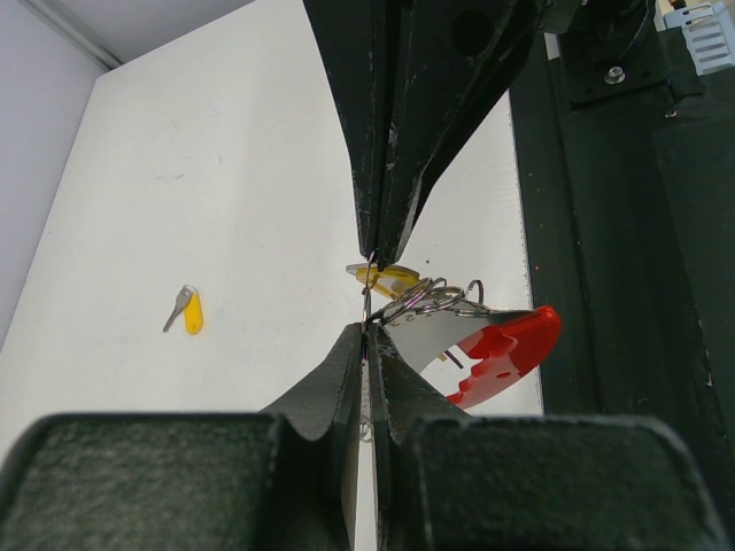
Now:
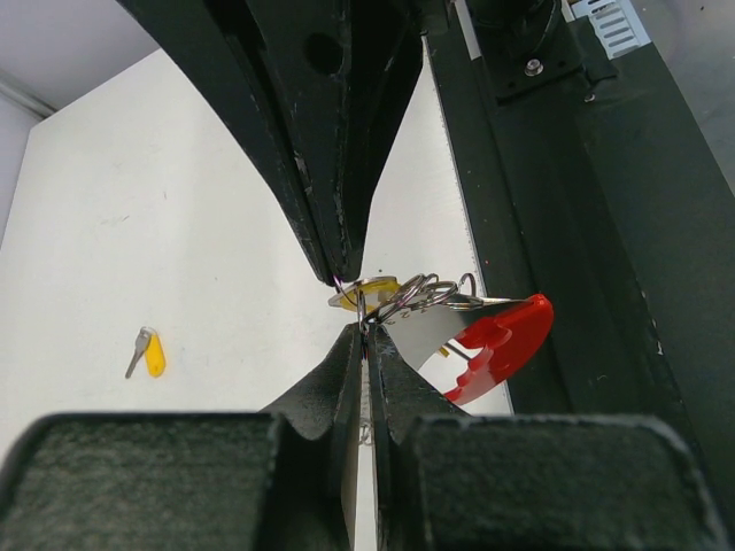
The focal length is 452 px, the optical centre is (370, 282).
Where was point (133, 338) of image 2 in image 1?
[175, 294]
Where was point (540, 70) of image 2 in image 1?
[621, 79]
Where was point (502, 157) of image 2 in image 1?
[568, 164]
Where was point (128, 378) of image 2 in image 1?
[165, 332]
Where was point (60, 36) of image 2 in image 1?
out of view
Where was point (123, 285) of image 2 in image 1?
[170, 241]
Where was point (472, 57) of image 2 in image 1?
[550, 57]
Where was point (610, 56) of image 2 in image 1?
[699, 72]
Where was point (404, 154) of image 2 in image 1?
[466, 148]
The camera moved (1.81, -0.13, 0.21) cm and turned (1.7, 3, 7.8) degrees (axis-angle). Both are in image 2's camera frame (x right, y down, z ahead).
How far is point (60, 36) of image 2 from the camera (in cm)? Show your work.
In image 1: out of view, so can't triangulate
Estimated depth ≈ 69.3 cm
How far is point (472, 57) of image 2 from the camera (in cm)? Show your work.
In image 1: (550, 57)
Lens distortion: small
With the camera's turn undone = (550, 57) rotated by (-1.7, -3, -7.8) degrees = (491, 57)
Shift in x = 491 - 472 = 19 px
Pixels from centre = 491 - 370 = 121 px
Depth = (focal length × move right - pixels from centre × move ahead) / shift = (452 × 1.81 - 121 × 0.21) / 19 = (818.12 - 25.41) / 19 = 792.71 / 19 = 41.7 cm
